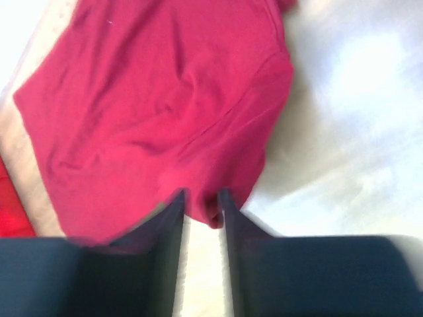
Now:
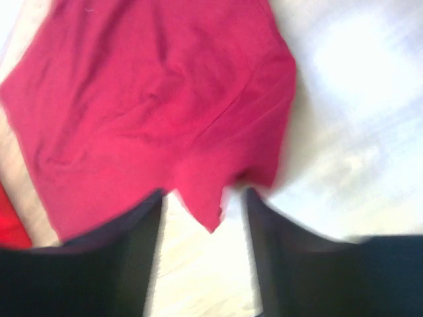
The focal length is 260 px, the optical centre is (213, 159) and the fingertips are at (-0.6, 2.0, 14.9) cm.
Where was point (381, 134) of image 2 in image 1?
[393, 155]
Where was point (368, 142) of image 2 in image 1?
[381, 163]
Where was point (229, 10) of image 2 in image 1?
[243, 24]
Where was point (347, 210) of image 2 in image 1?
[359, 228]
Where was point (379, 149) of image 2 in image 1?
[391, 170]
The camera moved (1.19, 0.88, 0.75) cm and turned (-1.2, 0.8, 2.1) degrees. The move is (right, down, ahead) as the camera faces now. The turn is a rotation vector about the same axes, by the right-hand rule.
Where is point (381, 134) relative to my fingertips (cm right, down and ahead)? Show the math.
In image 1: (393, 155)
Lens distortion: small
Corrected for the turn = (393, 155) rotated by (1.2, -0.8, -2.1) degrees = (387, 143)
Parallax in y = 143 - 134 = 9 px, too small to triangulate
Depth by eye ≈ 25.5 cm
Right of the camera ≈ 16.7 cm
Down from the camera ≈ -2.5 cm
Offset = (right, down, depth) - fingertips = (16.7, -2.5, 25.5) - (-0.6, 2.0, 14.9) = (17.3, -4.5, 10.6) cm
Would the fingertips close on that exact spot? no
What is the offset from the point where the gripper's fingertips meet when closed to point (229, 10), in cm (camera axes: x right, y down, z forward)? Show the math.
In image 1: (243, 24)
Lens distortion: small
Corrected for the turn = (243, 24) rotated by (1.2, -0.8, -2.1) degrees = (235, 16)
Parallax in x = 235 - 229 = 6 px, too small to triangulate
Depth by eye ≈ 30.2 cm
Right of the camera ≈ 1.9 cm
Down from the camera ≈ -17.5 cm
Offset = (right, down, depth) - fingertips = (1.9, -17.5, 30.2) - (-0.6, 2.0, 14.9) = (2.5, -19.5, 15.3) cm
Would the fingertips close on that exact spot? no
